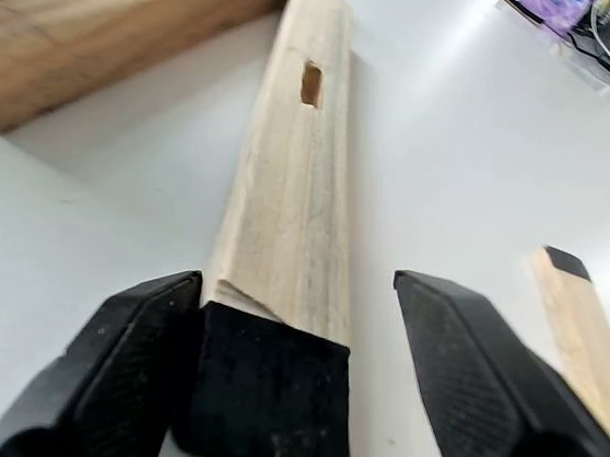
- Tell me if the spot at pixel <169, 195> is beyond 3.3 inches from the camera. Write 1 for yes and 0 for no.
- 1
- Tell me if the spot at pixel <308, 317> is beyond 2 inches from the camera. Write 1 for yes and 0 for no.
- 1
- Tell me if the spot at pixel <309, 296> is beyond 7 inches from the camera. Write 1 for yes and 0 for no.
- 0
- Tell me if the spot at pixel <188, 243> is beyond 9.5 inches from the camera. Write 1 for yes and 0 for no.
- 0
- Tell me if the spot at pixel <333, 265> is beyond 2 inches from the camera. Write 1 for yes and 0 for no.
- 1
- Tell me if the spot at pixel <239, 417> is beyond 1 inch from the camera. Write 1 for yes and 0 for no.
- 1
